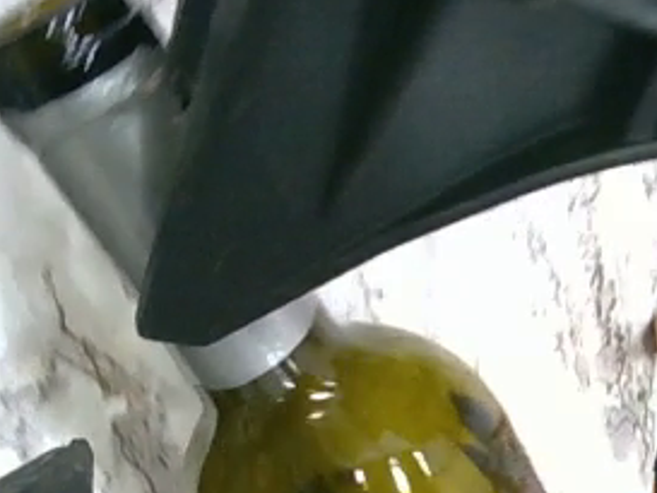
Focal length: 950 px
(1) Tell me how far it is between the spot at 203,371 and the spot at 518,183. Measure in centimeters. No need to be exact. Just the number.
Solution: 7
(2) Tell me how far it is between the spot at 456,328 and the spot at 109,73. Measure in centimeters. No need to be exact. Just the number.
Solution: 20
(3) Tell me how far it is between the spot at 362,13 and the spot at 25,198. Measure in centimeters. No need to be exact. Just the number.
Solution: 16
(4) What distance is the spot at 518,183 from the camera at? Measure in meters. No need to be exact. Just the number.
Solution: 0.15
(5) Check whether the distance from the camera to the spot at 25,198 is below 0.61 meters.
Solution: Yes
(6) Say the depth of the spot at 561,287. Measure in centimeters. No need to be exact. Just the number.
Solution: 34
